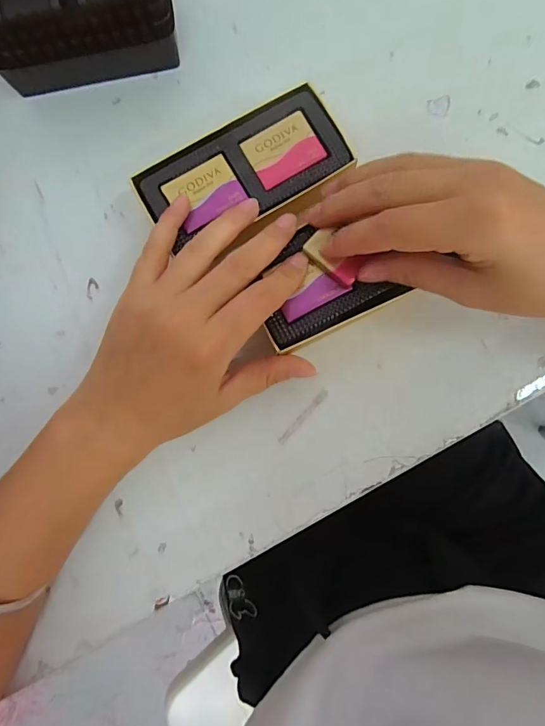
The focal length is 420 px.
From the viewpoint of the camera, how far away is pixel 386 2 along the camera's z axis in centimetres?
26.5

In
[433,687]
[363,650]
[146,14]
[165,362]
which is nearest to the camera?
[165,362]

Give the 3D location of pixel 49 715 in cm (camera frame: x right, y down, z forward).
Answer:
(-47.2, 74.1, 91.0)

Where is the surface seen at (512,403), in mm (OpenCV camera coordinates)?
(134, 22, 242)

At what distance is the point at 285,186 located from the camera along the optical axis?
0.739ft

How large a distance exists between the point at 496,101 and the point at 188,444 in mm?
280

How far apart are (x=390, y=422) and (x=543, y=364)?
0.092m

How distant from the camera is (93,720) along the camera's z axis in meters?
0.915

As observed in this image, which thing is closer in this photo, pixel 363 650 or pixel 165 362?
pixel 165 362

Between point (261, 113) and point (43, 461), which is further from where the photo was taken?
point (261, 113)

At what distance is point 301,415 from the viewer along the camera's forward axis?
0.243 meters

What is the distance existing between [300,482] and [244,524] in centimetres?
3.9

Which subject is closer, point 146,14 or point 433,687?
point 146,14

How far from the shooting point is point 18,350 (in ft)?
0.816

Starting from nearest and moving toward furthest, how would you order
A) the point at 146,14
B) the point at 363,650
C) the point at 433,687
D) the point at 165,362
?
the point at 165,362
the point at 146,14
the point at 433,687
the point at 363,650

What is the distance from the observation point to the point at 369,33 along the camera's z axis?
26.4cm

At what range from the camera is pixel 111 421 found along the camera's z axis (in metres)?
0.202

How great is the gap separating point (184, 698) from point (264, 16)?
2.216ft

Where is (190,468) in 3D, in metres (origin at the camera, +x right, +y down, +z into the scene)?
(-0.047, 0.060, 0.243)

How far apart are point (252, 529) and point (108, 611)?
9.0 centimetres

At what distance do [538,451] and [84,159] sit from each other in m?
1.026

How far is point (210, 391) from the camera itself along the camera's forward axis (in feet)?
0.666

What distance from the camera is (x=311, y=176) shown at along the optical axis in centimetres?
22.5
